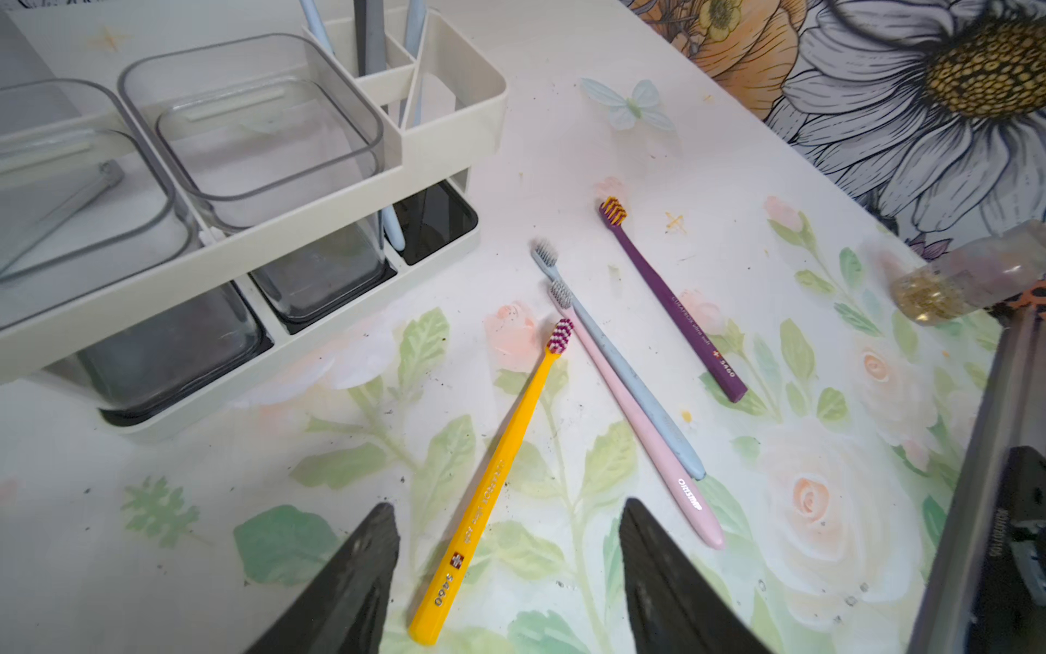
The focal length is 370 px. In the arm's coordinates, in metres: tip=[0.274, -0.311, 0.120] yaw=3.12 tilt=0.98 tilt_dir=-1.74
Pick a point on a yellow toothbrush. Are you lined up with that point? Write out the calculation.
Yellow toothbrush: at (492, 482)
Spot straight below the gripper: (466, 525)
Offset right in the image ≈ 0.013 m
Offset up in the image ≈ 0.019 m
Image right, in the arm's axes = (cos(yaw), sin(yaw)) = (cos(3.12), sin(3.12)) = (-1.000, 0.022)
Image up, in the arm's axes = (-sin(yaw), cos(yaw)) = (-0.022, -1.000)
Move = offset right × image right + offset up × image up = 0.013 × (-1.000, 0.022) + 0.019 × (-0.022, -1.000) = (-0.013, -0.019) m
Target = tip + move = (0.274, -0.311) + (-0.013, -0.019) = (0.261, -0.330) m
Distance to move = √((-0.013)² + (-0.019)²) = 0.023 m
Lined up (within 0.02 m)? 0.023 ≥ 0.02, so no
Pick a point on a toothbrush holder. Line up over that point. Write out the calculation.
Toothbrush holder: at (453, 142)
Spot straight below the gripper: (466, 525)
Offset right in the image ≈ -0.025 m
Offset up in the image ≈ 0.152 m
Image right, in the arm's axes = (cos(yaw), sin(yaw)) = (cos(3.12), sin(3.12)) = (-1.000, 0.022)
Image up, in the arm's axes = (-sin(yaw), cos(yaw)) = (-0.022, -1.000)
Move = offset right × image right + offset up × image up = -0.025 × (-1.000, 0.022) + 0.152 × (-0.022, -1.000) = (0.022, -0.153) m
Target = tip + move = (0.274, -0.311) + (0.022, -0.153) = (0.296, -0.464) m
Distance to move = √(0.022² + (-0.153)²) = 0.155 m
Lined up to begin with (within 0.02 m)? 0.155 ≥ 0.02, so no
